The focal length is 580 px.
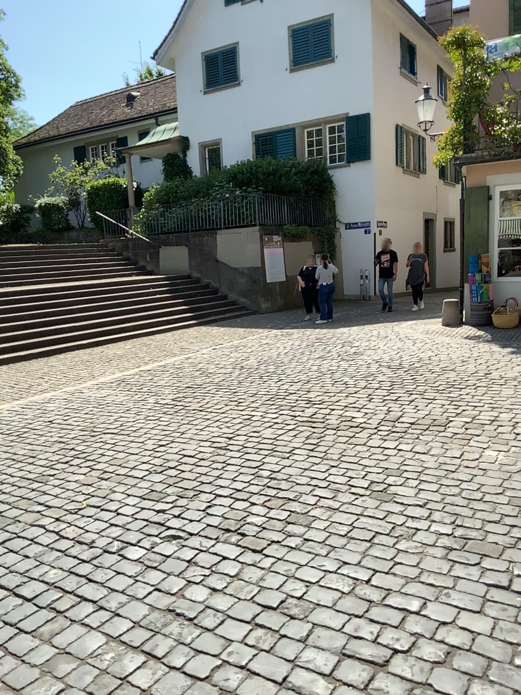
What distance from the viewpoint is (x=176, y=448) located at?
475 cm

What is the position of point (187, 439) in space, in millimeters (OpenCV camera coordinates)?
(-635, 806, 4926)

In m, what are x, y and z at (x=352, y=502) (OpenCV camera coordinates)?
(0.57, 0.97, 3.58)

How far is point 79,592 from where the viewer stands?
9.41 ft

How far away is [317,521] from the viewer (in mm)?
3393

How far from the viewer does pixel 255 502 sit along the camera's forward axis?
366cm

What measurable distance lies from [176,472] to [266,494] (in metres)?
0.80

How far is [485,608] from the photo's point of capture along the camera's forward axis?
248 centimetres

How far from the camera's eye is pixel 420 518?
3.31m

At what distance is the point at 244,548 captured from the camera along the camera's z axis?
3148mm

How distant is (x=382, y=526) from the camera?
10.7ft

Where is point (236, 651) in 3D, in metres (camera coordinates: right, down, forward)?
(-0.10, 1.25, 2.35)

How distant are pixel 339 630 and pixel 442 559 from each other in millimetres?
747

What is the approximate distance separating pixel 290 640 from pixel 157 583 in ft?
2.63

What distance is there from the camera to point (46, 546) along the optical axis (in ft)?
10.8
